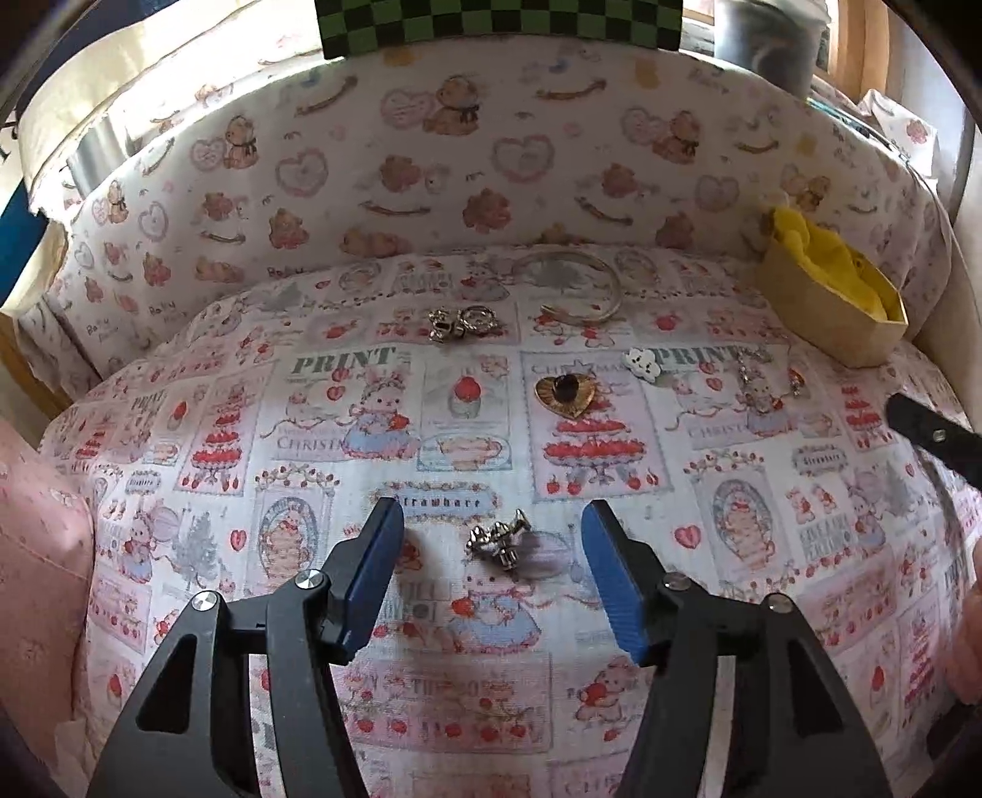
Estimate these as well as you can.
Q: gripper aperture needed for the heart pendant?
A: Approximately 2.4 centimeters.
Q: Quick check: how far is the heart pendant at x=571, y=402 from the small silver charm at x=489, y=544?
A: Approximately 6.8 centimeters.
